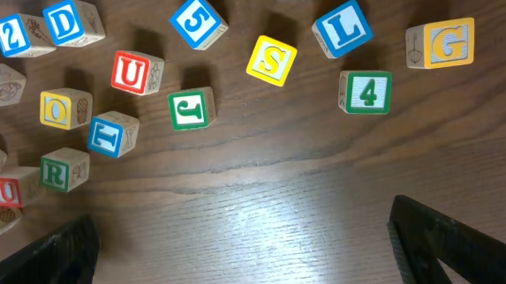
Using pixel coordinates with the origin at the top-left corner, does the red-framed cube at pixel (x=138, y=67) have a larger x value than the yellow-faced cube at pixel (x=274, y=55)?
[A] no
[B] yes
A

If the image is turned a quarter turn clockwise, does the yellow-faced cube at pixel (x=274, y=55) end up lower or higher than the red-framed cube at pixel (x=138, y=67)?
[A] lower
[B] higher
A

